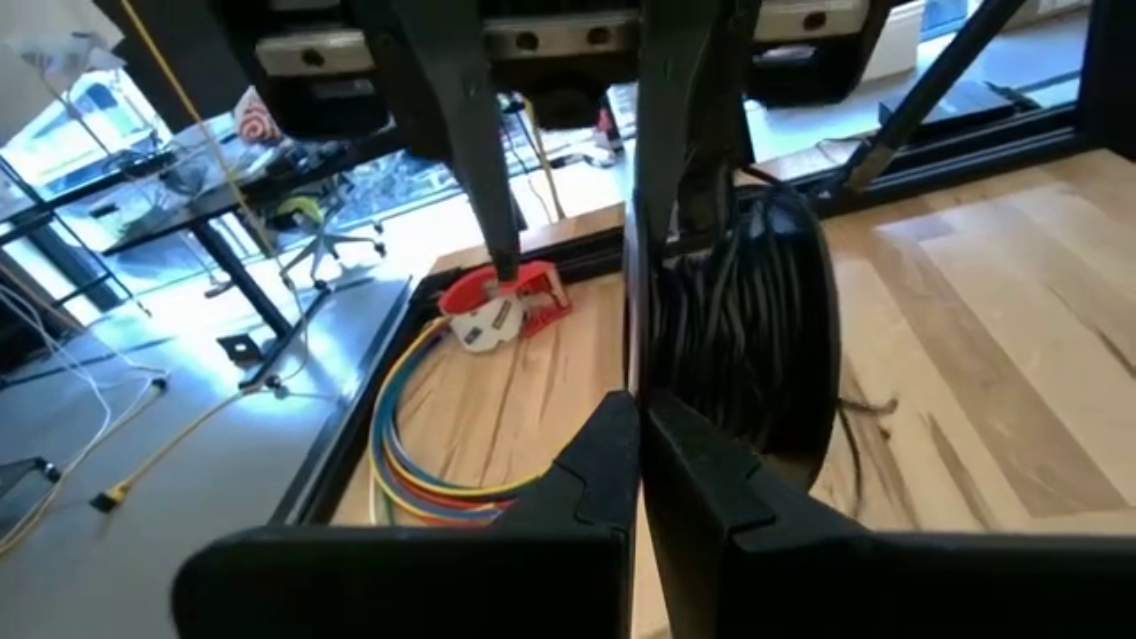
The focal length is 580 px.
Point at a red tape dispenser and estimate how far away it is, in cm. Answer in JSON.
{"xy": [494, 311], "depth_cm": 59.3}
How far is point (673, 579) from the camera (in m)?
0.081
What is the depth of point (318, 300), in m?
3.155
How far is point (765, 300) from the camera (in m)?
0.134
